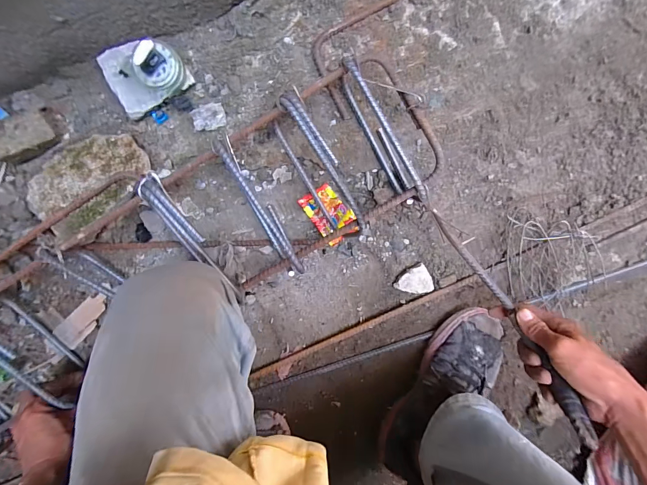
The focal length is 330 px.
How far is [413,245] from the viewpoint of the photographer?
1.759 feet

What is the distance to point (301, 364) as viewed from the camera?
1.842ft

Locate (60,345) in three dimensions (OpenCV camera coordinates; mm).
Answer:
(-429, 167, 556)

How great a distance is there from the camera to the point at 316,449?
314 millimetres

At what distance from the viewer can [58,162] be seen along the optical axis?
0.468 m

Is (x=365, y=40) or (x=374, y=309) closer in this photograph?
(x=365, y=40)

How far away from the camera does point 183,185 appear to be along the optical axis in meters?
0.518

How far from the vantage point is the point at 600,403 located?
34.1cm

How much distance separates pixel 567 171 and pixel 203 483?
1.986 feet

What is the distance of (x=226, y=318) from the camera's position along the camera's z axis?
345 millimetres

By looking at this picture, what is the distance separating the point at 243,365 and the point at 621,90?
0.663 meters

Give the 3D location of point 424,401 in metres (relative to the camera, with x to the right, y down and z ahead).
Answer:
(0.144, 0.225, 0.480)

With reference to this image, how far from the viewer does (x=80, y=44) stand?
43.6cm

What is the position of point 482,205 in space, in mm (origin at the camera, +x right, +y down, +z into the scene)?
(250, -59, 521)

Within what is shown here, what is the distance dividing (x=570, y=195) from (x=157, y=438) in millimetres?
623

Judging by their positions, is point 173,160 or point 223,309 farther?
point 173,160

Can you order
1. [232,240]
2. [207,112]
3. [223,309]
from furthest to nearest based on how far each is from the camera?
[232,240], [207,112], [223,309]

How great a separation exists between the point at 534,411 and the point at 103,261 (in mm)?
740

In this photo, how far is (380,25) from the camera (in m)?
0.472

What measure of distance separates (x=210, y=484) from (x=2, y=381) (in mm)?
580

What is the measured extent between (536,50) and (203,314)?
58.1 centimetres

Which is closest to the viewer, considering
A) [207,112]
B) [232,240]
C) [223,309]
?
[223,309]
